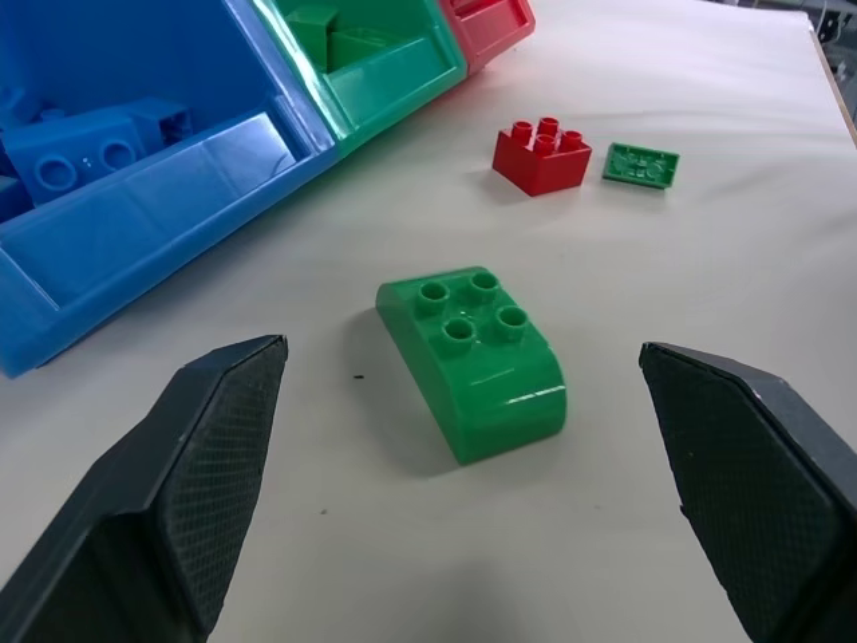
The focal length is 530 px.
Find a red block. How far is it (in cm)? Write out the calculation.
Position in the image: (549, 161)
Edges: (501, 133), (582, 180)
Apparent size = √((582 − 501)² + (180 − 133)²) = 94 px
Real size ≈ 4.1 cm
Depth = focal length × real size ÷ apparent size = 530 × 4.1 ÷ 94 = 23.1 cm
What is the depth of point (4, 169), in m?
0.136
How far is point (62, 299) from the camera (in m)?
0.110
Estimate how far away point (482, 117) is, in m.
0.285
